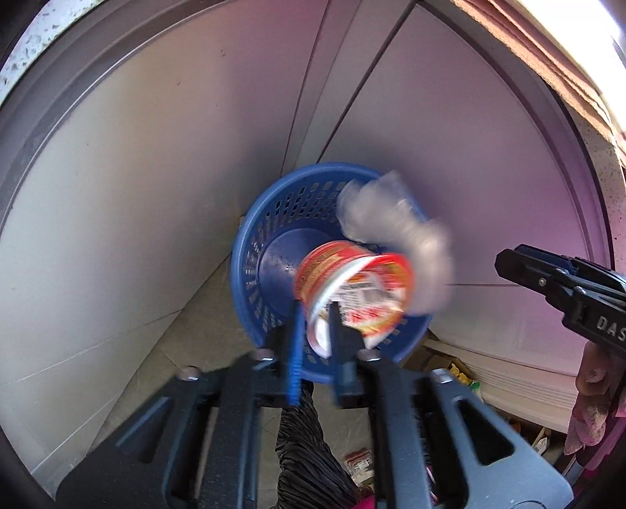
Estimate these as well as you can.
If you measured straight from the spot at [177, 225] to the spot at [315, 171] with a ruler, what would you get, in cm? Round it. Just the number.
17
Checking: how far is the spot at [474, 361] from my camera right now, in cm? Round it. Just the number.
62
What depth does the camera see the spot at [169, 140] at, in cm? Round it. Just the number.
14
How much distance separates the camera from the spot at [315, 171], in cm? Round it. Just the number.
26
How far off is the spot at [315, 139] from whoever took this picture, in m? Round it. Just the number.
0.36
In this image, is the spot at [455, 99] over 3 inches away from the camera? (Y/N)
Y
